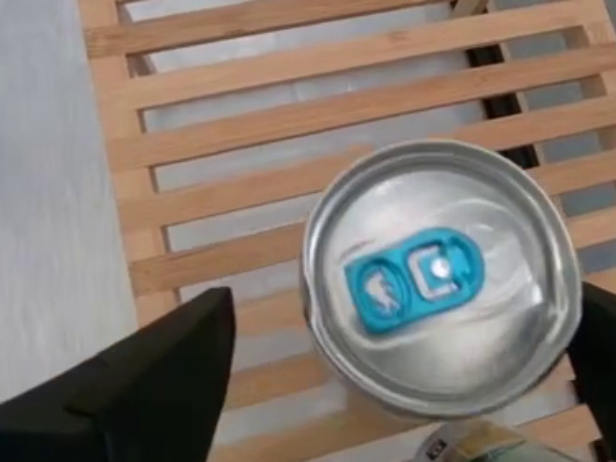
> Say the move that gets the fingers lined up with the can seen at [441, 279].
Right: 0.006 meters; up: 0.015 meters.
